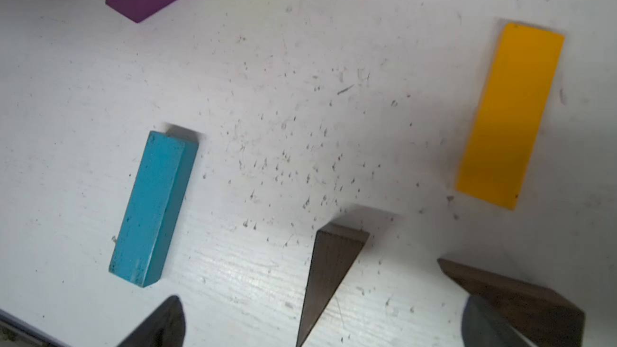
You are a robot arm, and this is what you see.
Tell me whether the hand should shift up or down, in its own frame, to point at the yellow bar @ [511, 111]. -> Move the gripper up.
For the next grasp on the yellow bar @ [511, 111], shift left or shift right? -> The answer is right.
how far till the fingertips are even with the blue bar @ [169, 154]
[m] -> 0.116 m or so.
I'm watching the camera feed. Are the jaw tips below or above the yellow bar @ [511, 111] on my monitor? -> In the 2D image, the jaw tips are below the yellow bar @ [511, 111].
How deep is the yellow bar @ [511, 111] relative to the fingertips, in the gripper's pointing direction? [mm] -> Roughly 92 mm.
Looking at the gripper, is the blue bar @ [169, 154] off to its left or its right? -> Confirmed: left.
